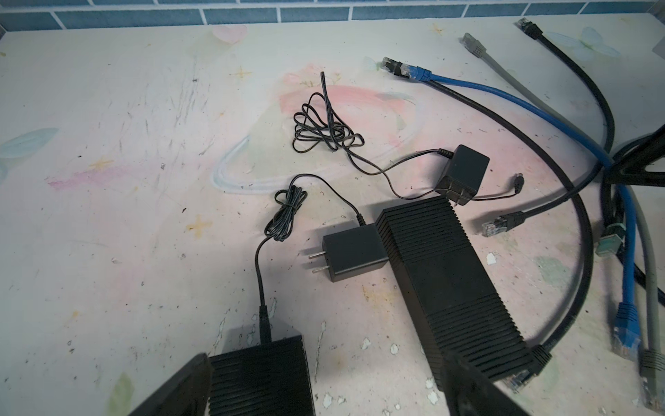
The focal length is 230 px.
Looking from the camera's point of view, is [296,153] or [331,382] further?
[296,153]

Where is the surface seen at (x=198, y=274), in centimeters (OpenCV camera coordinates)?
(-11.3, 3.9, 21.1)

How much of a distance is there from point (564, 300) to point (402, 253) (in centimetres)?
16.4

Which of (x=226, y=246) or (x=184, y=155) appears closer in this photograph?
(x=226, y=246)

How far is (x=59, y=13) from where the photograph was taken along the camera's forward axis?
1.192ft

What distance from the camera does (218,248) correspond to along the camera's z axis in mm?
221

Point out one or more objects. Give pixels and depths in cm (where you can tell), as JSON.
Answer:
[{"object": "power adapter", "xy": [354, 252], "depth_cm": 19.7}, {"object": "black cable", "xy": [582, 231]}]

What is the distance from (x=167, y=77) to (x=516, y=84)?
490 millimetres

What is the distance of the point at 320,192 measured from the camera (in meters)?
0.25

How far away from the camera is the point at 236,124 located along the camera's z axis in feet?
0.94

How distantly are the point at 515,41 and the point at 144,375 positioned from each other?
641mm

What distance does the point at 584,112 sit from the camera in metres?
0.32

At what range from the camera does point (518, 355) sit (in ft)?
0.55

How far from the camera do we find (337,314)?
7.91 inches

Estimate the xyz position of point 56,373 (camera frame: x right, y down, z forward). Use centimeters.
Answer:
(-20.4, 10.3, 17.6)

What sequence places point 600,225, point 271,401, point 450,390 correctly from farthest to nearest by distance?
point 600,225 → point 271,401 → point 450,390

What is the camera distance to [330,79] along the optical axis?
1.080 ft

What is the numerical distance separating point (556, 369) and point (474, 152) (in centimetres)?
19.5
